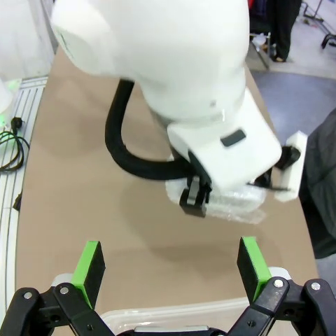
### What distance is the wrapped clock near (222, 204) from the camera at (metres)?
It's about 0.365 m away.

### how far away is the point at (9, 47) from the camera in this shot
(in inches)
It's roughly 59.6 in from the lens.

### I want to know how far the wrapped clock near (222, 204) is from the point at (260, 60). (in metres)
I get 2.339 m.

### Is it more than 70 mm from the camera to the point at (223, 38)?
Yes

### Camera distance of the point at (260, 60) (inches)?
Maybe 88.4 in.

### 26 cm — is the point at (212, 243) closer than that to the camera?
No

